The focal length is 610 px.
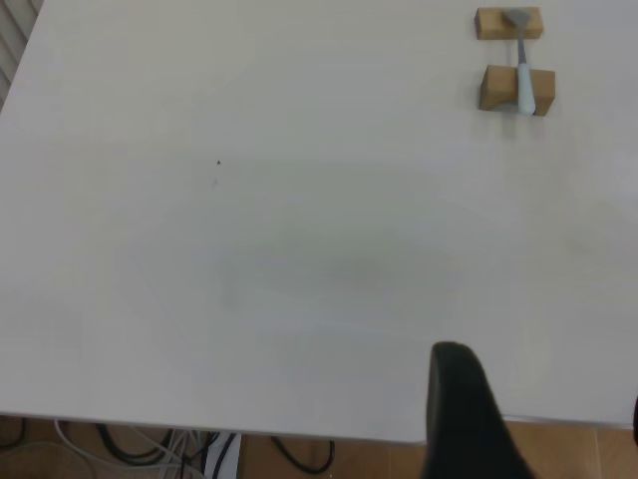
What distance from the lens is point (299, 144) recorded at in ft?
1.860

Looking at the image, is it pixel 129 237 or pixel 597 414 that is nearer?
pixel 597 414

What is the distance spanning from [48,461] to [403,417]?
1326mm

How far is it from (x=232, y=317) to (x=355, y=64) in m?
0.285

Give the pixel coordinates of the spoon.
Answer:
[523,81]

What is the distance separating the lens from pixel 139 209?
1.770 feet

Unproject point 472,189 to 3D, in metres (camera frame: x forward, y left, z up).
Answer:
(0.541, -0.129, 0.051)

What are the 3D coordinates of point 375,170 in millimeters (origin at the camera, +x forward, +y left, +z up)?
(552, -45, 70)

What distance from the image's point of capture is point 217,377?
1.549ft

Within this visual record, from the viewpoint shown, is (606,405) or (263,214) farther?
(263,214)

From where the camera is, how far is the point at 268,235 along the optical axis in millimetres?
526

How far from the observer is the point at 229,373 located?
0.473 meters

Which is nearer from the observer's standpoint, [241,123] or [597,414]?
[597,414]

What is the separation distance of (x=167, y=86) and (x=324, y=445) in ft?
3.468

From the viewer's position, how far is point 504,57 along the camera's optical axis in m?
0.607

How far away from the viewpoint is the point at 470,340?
480mm

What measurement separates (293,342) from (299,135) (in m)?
0.201

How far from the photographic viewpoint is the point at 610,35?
61.6 centimetres
